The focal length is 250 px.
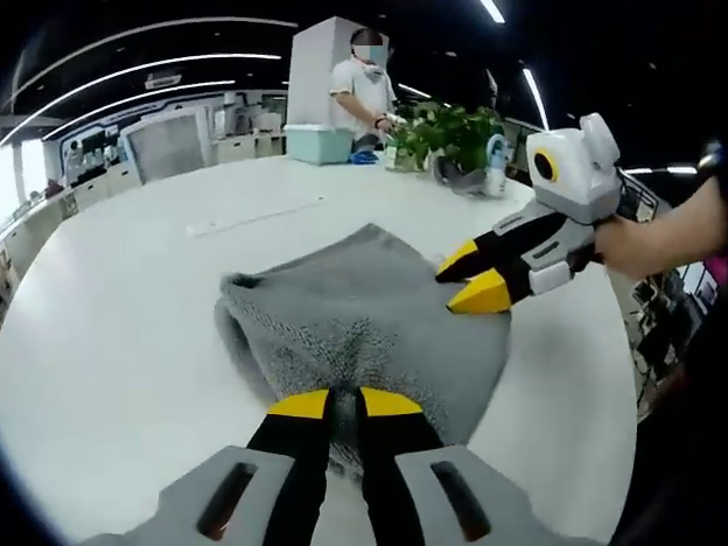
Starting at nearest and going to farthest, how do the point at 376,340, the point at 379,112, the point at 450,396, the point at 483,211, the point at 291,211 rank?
the point at 450,396
the point at 376,340
the point at 291,211
the point at 483,211
the point at 379,112

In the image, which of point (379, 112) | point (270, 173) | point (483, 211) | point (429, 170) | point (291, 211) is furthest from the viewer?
point (379, 112)

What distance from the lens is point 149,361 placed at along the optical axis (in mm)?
122

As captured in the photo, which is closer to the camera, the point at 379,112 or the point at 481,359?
the point at 481,359

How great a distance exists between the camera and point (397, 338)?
150mm

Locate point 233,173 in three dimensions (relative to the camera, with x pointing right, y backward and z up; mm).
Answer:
(-375, -608, 294)

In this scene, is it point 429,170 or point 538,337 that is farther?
point 429,170

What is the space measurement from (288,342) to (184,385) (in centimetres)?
8.3

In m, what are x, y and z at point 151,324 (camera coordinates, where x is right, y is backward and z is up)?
(-0.181, -0.149, -0.044)

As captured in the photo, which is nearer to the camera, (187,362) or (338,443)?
(338,443)

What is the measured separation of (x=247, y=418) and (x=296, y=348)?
0.05 meters

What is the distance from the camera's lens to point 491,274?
0.17 m

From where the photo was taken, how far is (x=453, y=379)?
130 millimetres

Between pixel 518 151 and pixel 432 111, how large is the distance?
6.64 metres

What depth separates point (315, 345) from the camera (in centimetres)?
13.0

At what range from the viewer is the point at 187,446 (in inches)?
3.35

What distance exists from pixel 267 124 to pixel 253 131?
0.35m

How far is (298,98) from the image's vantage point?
2.91m

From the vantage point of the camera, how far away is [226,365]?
0.455 ft

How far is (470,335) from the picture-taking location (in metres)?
0.15

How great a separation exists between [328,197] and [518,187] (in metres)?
1.22

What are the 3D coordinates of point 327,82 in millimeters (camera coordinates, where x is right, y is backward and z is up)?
(-436, -2456, 2454)

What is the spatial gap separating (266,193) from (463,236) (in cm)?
37.7
